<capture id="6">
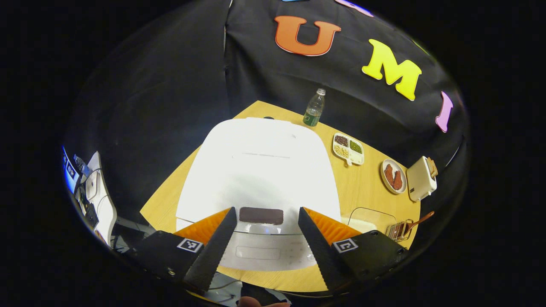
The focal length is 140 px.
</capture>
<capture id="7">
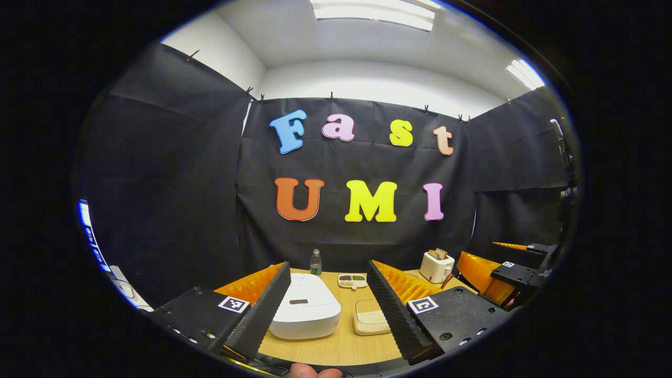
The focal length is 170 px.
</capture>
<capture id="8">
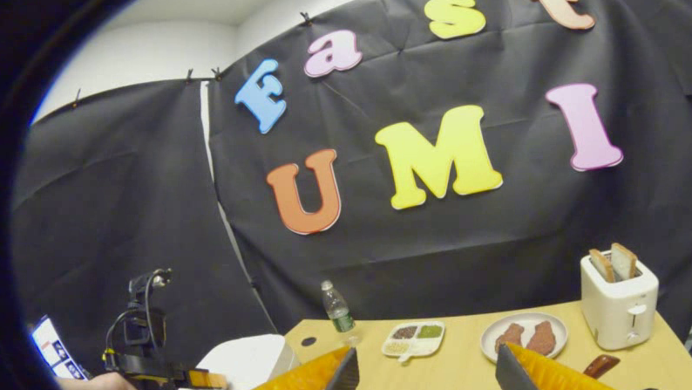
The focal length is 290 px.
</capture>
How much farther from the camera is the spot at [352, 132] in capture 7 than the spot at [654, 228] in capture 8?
58.3 centimetres.
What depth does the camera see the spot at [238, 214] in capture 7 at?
95.3 centimetres.
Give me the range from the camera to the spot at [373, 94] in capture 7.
123.3 centimetres.
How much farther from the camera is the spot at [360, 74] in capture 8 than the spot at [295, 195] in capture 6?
76.1 centimetres.
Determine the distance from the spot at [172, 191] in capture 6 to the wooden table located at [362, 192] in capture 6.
59.4 centimetres.
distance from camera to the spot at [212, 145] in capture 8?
115.4 centimetres.
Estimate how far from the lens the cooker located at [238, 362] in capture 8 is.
49.0 centimetres.
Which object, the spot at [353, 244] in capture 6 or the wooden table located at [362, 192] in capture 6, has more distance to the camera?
The wooden table located at [362, 192] in capture 6.
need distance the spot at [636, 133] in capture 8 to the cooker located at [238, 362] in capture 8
128.9 centimetres.
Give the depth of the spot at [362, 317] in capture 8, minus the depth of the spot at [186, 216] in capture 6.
82.6 centimetres.
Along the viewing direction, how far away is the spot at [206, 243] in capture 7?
68.9 centimetres.
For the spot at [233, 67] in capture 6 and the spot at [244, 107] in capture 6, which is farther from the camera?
The spot at [244, 107] in capture 6.
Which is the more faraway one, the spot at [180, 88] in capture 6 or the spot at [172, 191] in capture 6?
The spot at [180, 88] in capture 6.
